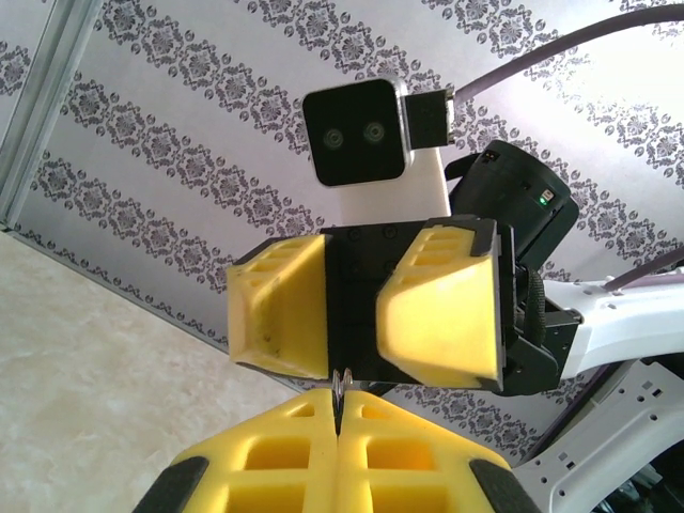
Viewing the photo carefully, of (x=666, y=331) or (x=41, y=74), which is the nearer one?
(x=666, y=331)

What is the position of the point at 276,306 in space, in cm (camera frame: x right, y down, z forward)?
(-1.8, 1.4, 12.7)

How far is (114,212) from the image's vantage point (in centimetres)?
67.1

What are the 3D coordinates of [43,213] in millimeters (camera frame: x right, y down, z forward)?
(-472, -76, 673)

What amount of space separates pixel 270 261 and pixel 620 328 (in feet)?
0.90

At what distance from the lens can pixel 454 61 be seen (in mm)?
601

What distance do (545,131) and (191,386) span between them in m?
0.62

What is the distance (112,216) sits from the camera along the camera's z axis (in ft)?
2.21

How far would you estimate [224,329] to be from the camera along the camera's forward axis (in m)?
0.72

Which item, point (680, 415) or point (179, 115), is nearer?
point (680, 415)

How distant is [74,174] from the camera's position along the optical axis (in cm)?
65.6

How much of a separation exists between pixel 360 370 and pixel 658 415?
1.151 ft

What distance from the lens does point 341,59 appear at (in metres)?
0.60

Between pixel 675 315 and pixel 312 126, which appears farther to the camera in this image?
pixel 675 315

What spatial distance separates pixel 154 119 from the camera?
0.63 m

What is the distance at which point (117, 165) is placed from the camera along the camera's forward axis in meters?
0.65

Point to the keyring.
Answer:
(340, 385)

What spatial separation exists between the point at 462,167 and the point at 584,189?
0.48 meters
